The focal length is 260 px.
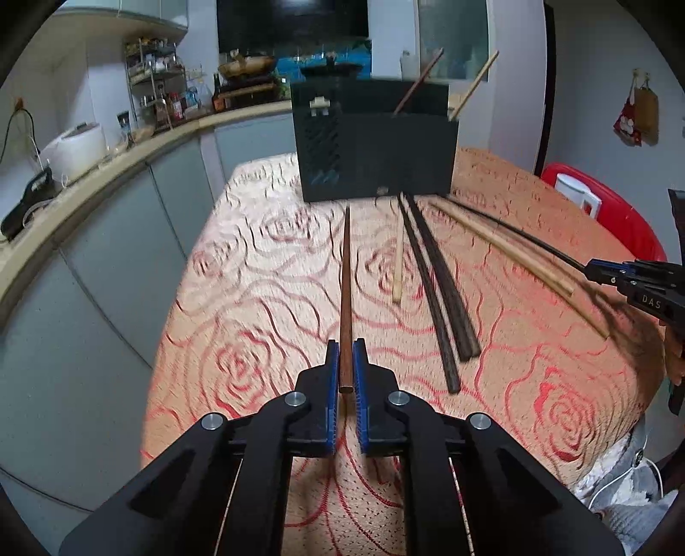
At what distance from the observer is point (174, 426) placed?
0.411 ft

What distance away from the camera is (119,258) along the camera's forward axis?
0.474 m

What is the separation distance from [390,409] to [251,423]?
43mm

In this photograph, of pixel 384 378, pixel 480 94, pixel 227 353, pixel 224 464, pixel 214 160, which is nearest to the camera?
pixel 224 464

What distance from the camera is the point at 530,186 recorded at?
0.400 m

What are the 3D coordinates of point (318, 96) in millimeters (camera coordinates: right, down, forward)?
(-26, -210, 240)

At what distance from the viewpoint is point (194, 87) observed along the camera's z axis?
43.01 inches

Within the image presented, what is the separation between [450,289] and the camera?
201 mm

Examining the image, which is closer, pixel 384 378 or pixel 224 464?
pixel 224 464

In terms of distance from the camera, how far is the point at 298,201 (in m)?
0.343

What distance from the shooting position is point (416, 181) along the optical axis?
32.7 cm

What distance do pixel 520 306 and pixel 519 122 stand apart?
1.080 m

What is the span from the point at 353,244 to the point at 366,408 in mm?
198

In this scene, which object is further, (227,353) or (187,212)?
(187,212)

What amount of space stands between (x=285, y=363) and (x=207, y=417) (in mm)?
98

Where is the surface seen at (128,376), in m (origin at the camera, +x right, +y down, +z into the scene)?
(-0.512, 0.223, 0.449)

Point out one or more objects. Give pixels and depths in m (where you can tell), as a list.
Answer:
- kitchen counter (86, 188)
- reddish-brown chopstick (346, 274): 0.221 m
- rose-patterned tablecloth (257, 300): 0.207 m
- black utensil holder (377, 146): 0.289 m

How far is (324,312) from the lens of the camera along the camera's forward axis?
0.195 metres
